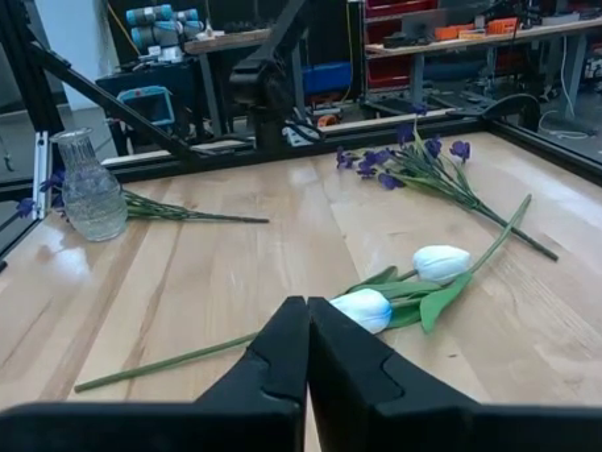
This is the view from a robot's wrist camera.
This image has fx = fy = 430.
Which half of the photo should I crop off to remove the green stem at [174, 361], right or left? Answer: Left.
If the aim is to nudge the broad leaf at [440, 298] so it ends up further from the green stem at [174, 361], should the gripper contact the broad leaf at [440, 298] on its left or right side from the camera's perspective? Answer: Left.
